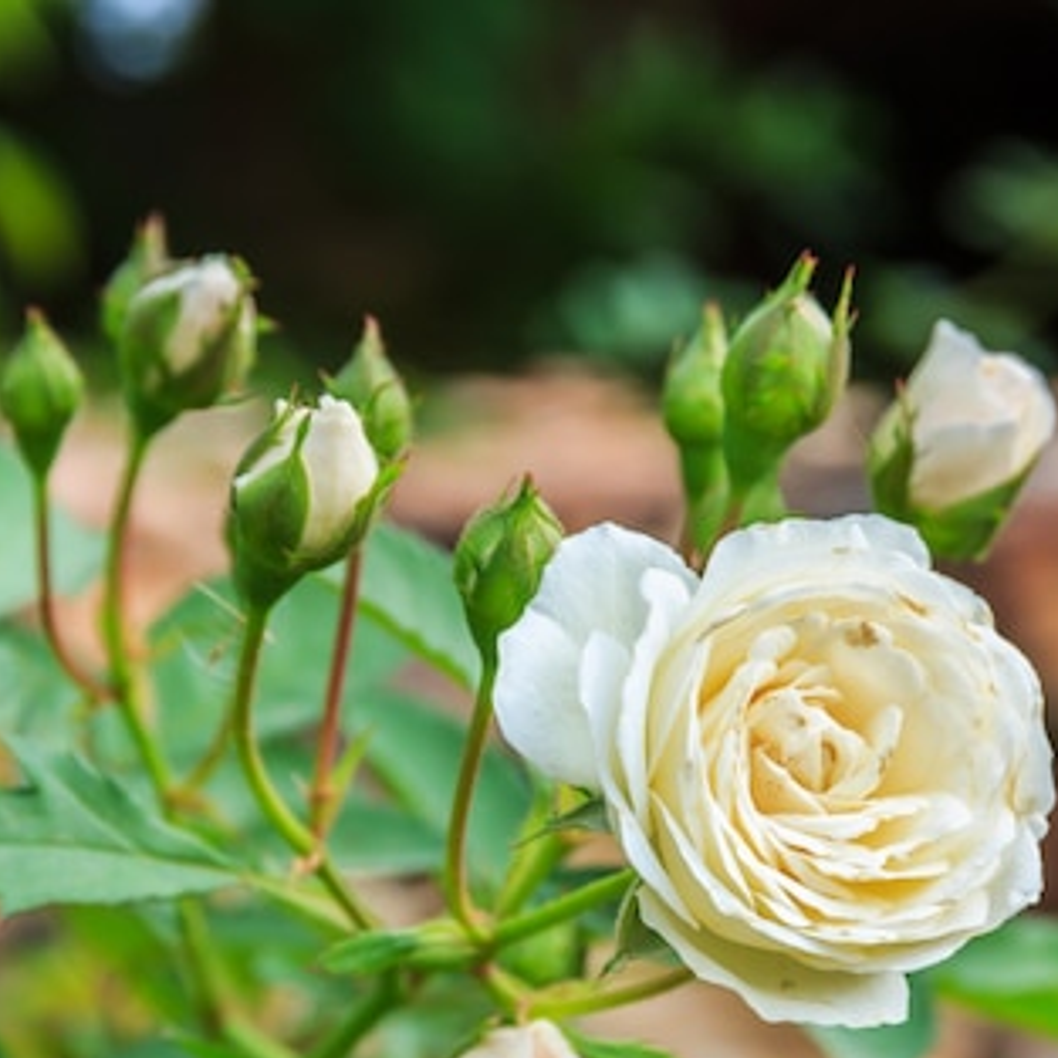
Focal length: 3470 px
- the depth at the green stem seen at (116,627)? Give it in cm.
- 47.1 centimetres
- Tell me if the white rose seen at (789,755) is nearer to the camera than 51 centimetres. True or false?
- true
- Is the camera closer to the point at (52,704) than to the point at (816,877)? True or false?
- false
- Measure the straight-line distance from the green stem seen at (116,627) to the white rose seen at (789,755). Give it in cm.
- 11.4 centimetres
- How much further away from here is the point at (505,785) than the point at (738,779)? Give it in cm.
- 10.3 centimetres
